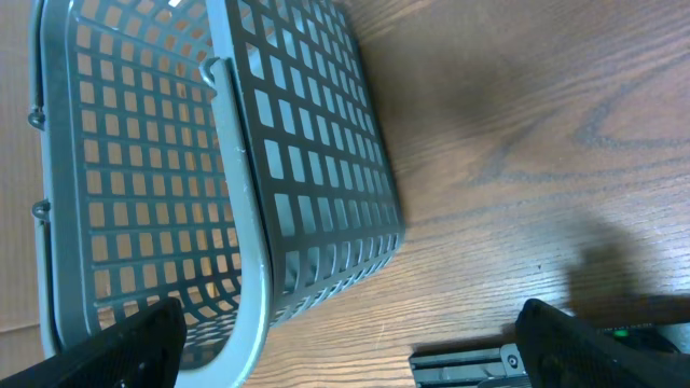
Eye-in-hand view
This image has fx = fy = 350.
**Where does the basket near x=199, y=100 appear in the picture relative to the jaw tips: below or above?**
above

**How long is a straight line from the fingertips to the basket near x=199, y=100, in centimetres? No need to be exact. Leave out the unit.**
43

